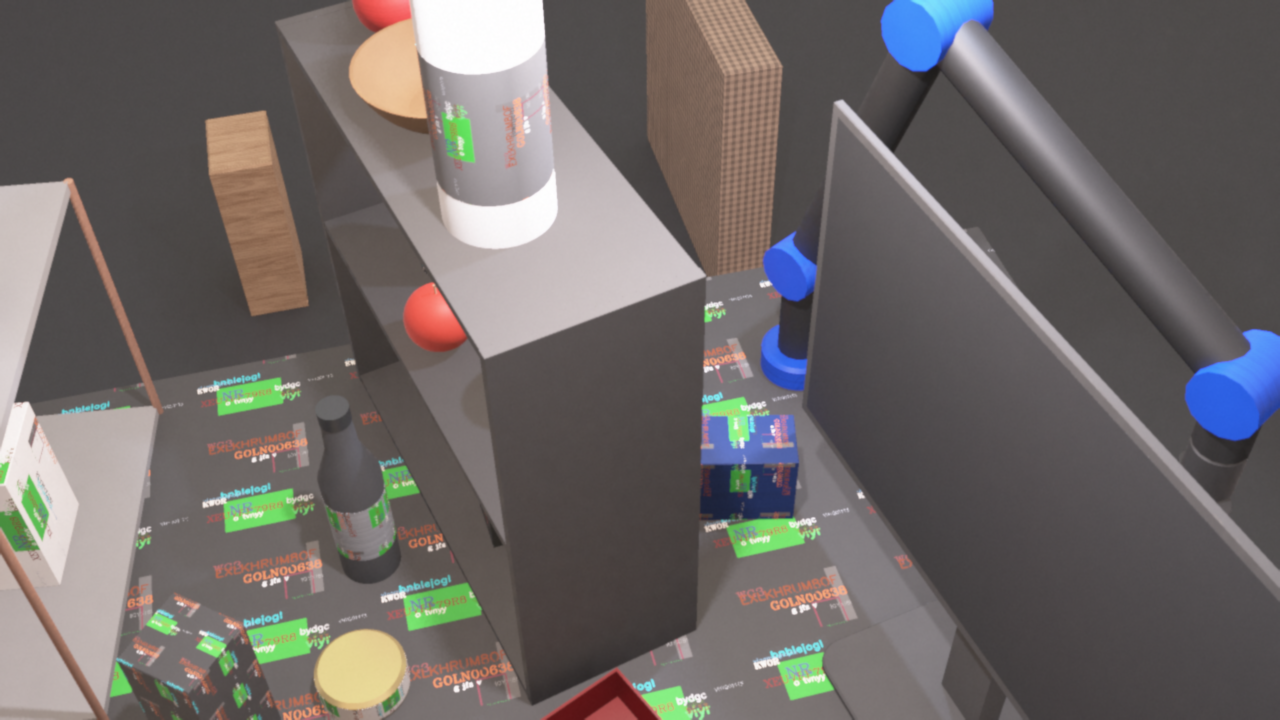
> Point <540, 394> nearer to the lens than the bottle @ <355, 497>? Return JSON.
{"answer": true}
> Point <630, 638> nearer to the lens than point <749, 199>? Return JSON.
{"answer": true}
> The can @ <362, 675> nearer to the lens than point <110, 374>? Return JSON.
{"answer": true}
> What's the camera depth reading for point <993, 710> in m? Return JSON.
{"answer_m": 1.24}
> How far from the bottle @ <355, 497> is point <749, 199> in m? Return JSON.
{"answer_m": 1.49}
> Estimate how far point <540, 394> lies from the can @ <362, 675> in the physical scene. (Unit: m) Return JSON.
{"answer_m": 0.42}
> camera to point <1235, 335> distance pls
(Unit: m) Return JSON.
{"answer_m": 1.10}
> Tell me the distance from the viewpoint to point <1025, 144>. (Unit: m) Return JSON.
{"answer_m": 1.13}
